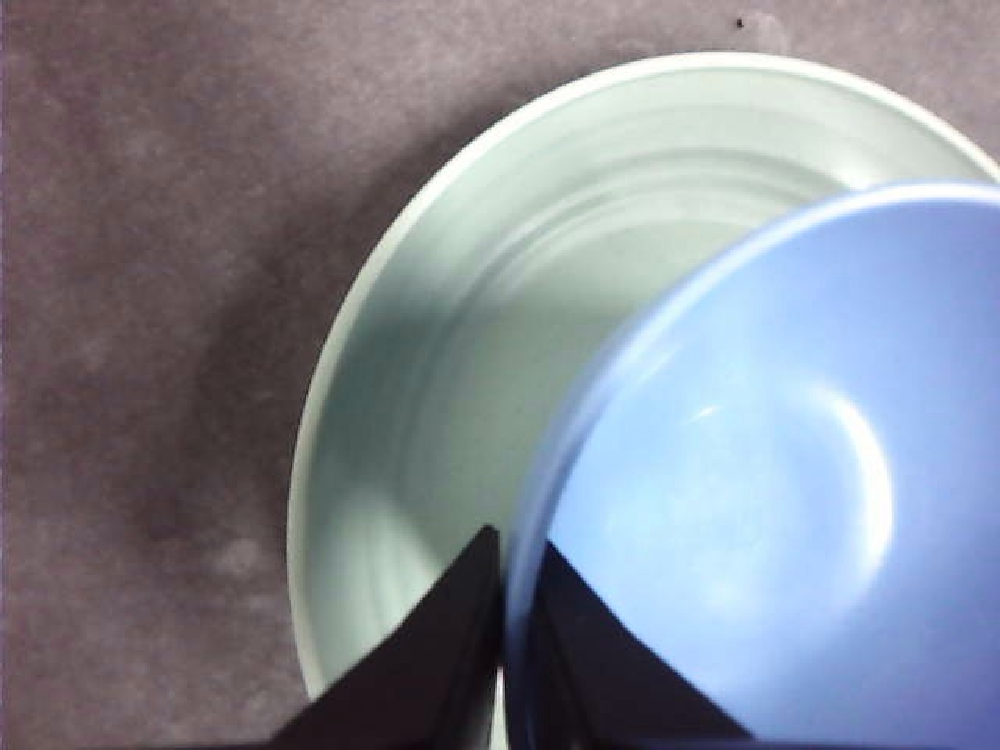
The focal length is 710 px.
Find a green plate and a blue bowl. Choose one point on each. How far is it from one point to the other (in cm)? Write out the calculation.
Green plate: at (630, 172), depth ≈ 16.3 cm
Blue bowl: at (766, 475), depth ≈ 15.5 cm
Gap across the image ≈ 7.4 cm
Depth gap = 16.3 - 15.5 = 0.8 cm
Straight-line distance = sqrt(gap across the image^2 + depth gap^2) = sqrt(7.4^2 + 0.8^2) = 7.4 cm
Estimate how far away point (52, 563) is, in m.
0.14
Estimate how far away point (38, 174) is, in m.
0.15
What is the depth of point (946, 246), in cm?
12.0
